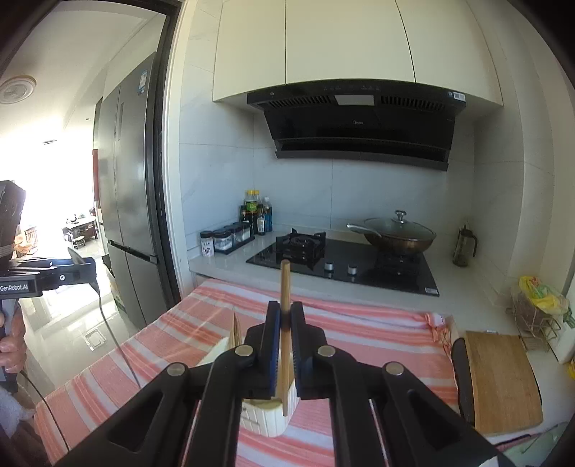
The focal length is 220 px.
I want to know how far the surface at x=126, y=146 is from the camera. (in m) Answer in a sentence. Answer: The surface at x=126, y=146 lies at roughly 0.847 m from the camera.
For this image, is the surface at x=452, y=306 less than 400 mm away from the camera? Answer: no
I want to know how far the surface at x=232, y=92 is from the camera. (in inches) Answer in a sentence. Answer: The surface at x=232, y=92 has a depth from the camera of 31.3 in.
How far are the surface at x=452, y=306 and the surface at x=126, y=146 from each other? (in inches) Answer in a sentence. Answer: Going straight from the surface at x=452, y=306 to the surface at x=126, y=146 covers 62.2 in.
